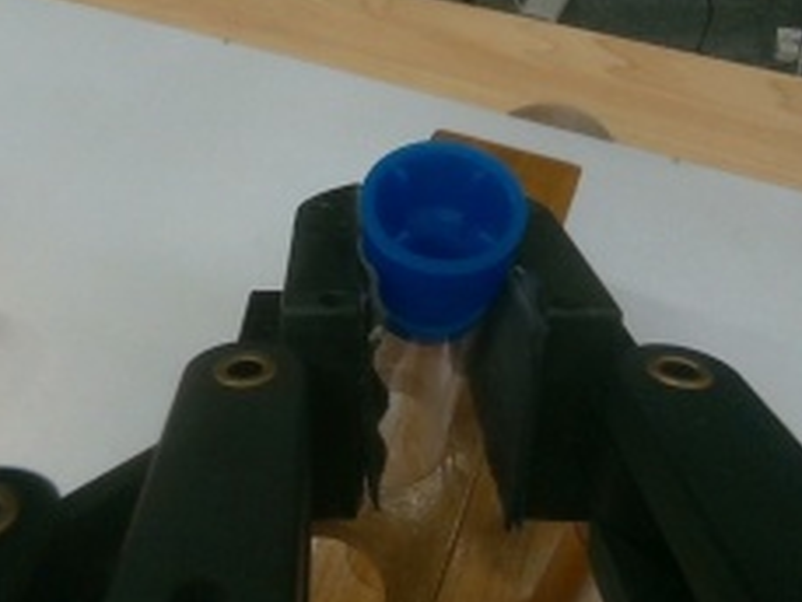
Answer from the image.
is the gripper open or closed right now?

partly open, around a blue object

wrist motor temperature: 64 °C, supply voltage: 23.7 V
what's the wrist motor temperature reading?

64 °C

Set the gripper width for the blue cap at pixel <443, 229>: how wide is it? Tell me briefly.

The blue cap at pixel <443, 229> has a width of 18mm.

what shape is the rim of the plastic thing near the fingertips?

round, like a circle

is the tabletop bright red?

no, the tabletop is a whitish color.

